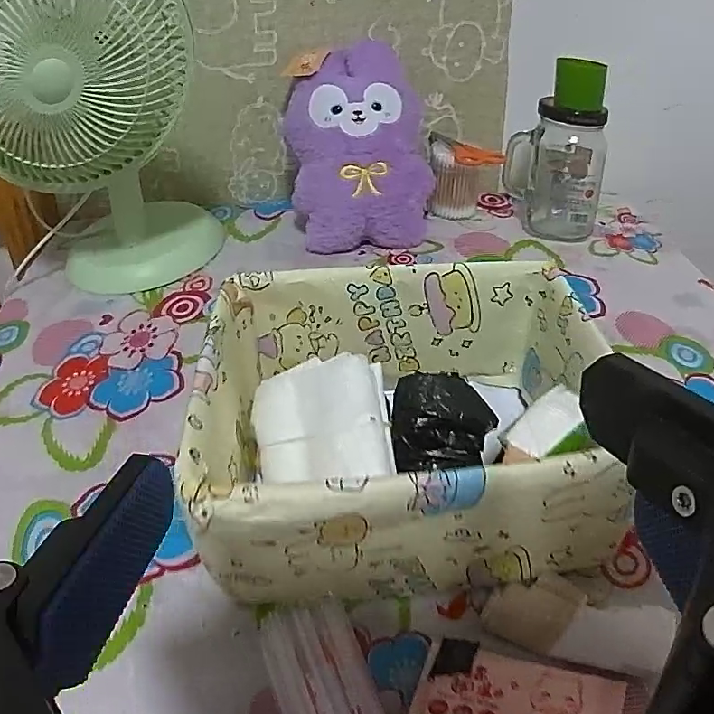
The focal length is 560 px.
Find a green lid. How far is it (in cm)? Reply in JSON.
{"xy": [577, 79], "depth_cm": 48.3}
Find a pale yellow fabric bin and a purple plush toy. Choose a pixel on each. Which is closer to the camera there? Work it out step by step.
Pale yellow fabric bin: pixel (407, 531), depth ~ 20.1 cm
Purple plush toy: pixel (352, 119), depth ~ 51.2 cm
Depths: 20.1 < 51.2
Answer: pale yellow fabric bin
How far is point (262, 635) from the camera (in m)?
0.216
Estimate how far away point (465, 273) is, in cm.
32.0
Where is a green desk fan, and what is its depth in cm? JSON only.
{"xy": [70, 42], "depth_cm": 31.2}
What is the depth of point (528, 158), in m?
0.547
